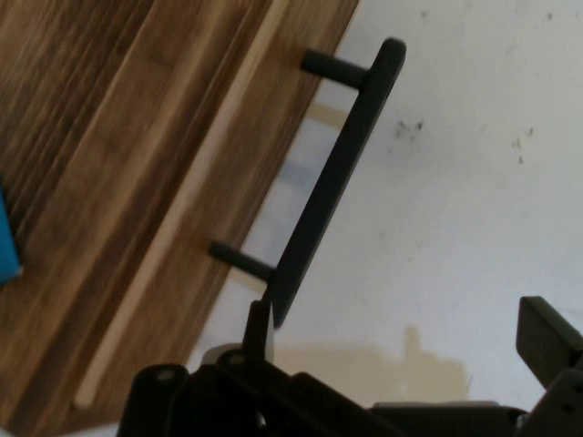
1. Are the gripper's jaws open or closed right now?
They're open
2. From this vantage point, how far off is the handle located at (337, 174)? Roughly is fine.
311mm
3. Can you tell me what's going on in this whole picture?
A black gripper reaches in from the bottom of the view, near a black bar handle fixed to a brown wooden piece with grooved edges. Beside the wood is a pale surface with a few dark specks on it, and a bit of something blue shows at the left edge.
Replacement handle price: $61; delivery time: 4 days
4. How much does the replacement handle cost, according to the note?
$61
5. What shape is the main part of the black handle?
A long, straight bar
